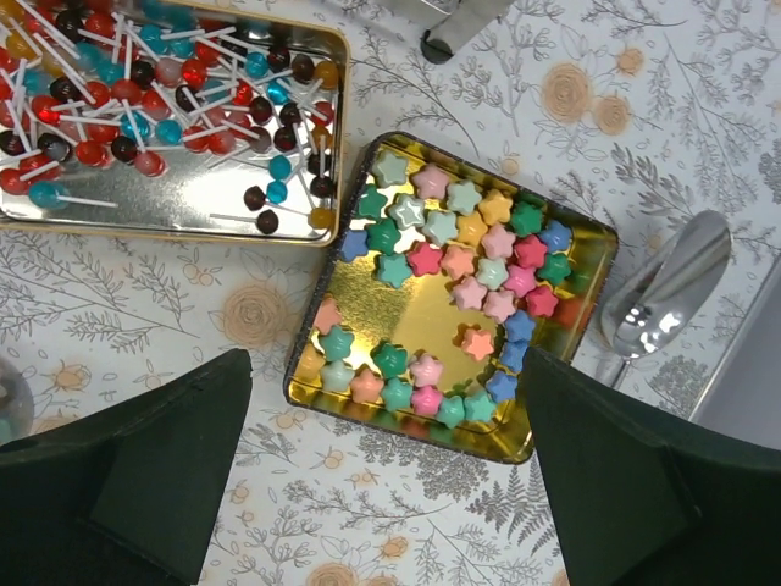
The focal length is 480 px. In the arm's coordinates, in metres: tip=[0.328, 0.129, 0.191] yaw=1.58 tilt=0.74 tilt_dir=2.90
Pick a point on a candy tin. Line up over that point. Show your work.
Candy tin: pixel (457, 269)
Where the gripper would land: (330, 285)
Error right in the picture ~ 0.082 m
Error up in the picture ~ 0.011 m
Picture right, in the arm's axes = (cos(yaw), sin(yaw)) = (cos(1.58), sin(1.58)) = (-0.009, 1.000)
Picture up, in the arm's axes = (-sin(yaw), cos(yaw)) = (-1.000, -0.009)
Move = error right * picture right + error up * picture up = 0.082 * (-0.009, 1.000) + 0.011 * (-1.000, -0.009) = (-0.012, 0.082) m
New position = tip + move = (0.328, 0.129) + (-0.012, 0.082) = (0.316, 0.211) m
Distance to move = sqrt((-0.012)**2 + 0.082**2) = 0.083 m
Already lined up (within 0.02 m)? 0.083 >= 0.02, so no
